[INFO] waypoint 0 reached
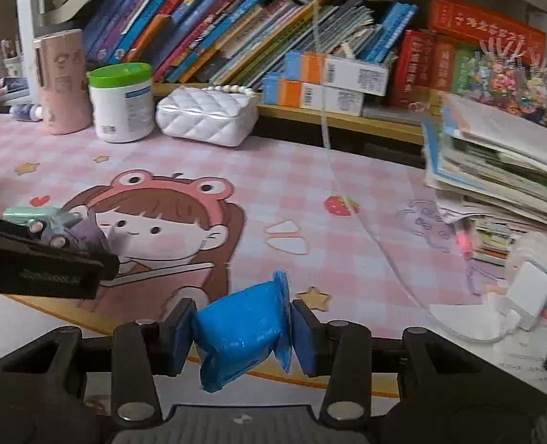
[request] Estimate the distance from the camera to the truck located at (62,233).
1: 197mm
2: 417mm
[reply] 1
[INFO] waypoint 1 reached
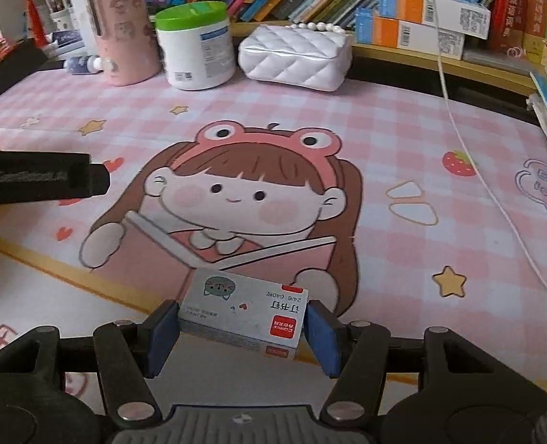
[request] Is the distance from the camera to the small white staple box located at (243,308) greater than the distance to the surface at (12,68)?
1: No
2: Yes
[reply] 1
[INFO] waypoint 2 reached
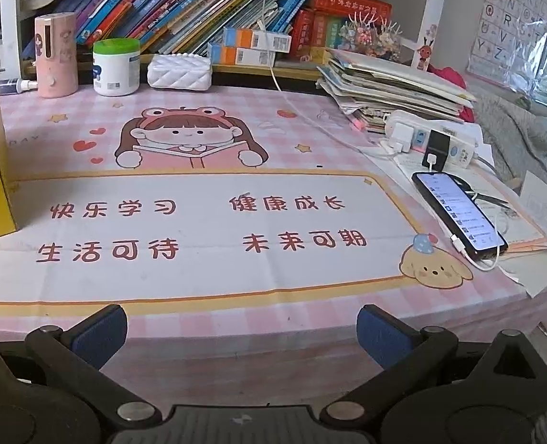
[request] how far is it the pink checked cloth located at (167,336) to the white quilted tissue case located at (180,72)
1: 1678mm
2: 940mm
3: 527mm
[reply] 3
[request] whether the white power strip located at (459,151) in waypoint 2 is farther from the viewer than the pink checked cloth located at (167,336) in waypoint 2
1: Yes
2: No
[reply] 1
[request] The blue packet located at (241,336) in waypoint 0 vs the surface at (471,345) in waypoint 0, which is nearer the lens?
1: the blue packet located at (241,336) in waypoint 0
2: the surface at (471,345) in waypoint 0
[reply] 1
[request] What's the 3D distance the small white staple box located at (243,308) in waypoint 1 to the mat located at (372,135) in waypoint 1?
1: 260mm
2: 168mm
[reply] 1
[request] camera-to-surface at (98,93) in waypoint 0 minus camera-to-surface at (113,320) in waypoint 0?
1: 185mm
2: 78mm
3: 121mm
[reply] 1
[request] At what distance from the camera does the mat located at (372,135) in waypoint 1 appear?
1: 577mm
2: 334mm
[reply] 2
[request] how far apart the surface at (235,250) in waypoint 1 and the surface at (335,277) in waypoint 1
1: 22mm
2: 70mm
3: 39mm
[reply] 2
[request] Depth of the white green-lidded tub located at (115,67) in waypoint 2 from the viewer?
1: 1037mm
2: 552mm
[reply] 2
